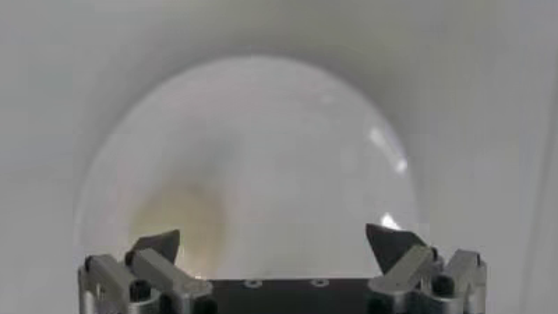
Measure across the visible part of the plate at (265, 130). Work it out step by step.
Physical size ~ 27.8 cm
Opposite edges: (89, 167), (408, 167)
Size in the image = 408 - 89 = 319 px
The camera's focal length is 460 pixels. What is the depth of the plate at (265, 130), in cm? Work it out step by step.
Distance = focal length * physical size / size in the image = 460 * 27.8 / 319 = 40.1 cm
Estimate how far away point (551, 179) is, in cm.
49.2
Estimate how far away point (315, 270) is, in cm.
43.3
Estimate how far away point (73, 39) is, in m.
0.38
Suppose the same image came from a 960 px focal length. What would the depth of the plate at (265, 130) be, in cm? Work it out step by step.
Distance = focal length * physical size / size in the image = 960 * 27.8 / 319 = 83.7 cm
